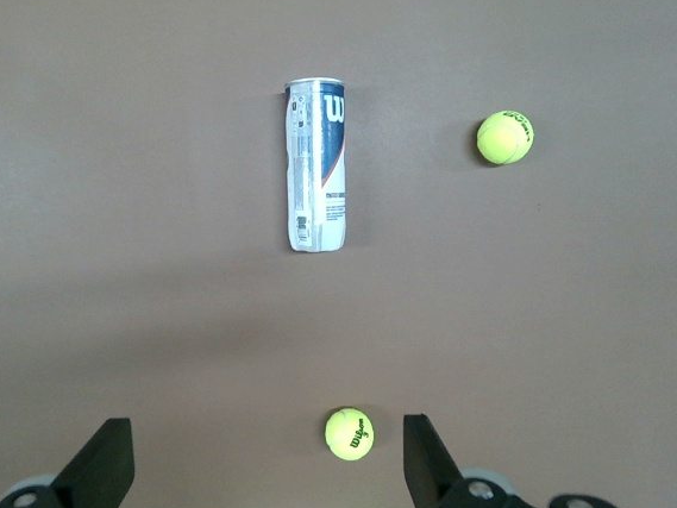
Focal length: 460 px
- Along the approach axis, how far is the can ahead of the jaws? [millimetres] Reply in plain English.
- Looking down the gripper's axis, the fingertips are behind the can by 414 mm.
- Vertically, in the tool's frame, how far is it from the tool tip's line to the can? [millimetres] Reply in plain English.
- In the end effector frame, the vertical misalignment between the approach axis and the can is 103 mm up.
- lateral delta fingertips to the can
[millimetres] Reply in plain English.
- The side offset from the fingertips to the can works out to 35 mm right.
